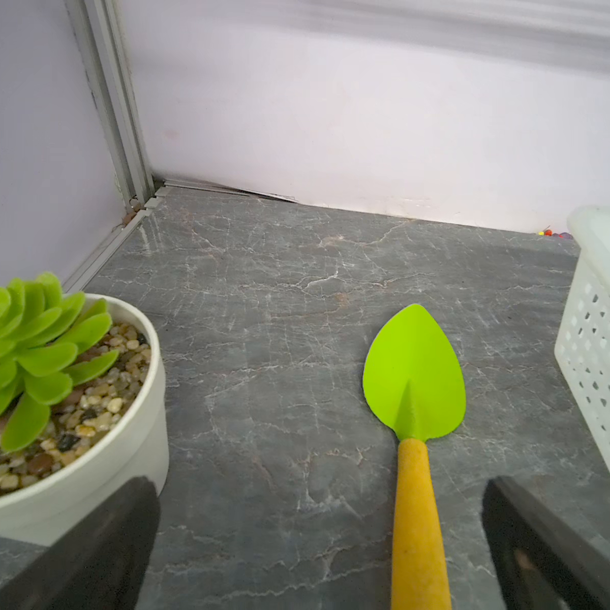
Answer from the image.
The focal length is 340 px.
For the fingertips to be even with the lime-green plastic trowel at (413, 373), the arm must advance 138 mm.
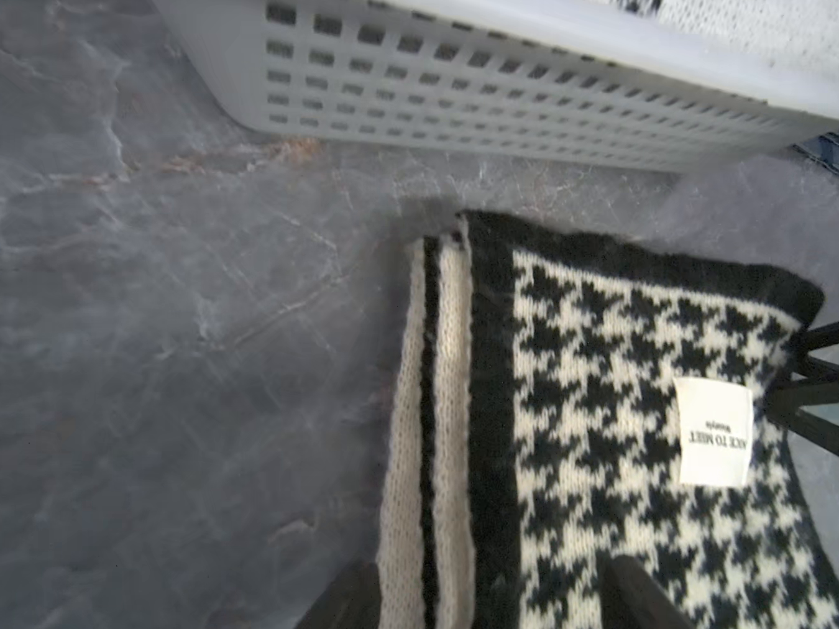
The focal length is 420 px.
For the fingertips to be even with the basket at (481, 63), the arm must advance 83 mm.
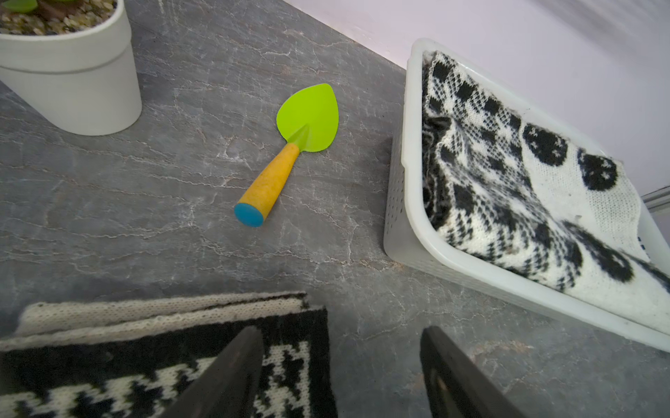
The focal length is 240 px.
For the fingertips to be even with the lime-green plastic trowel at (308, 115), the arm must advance 245 mm.
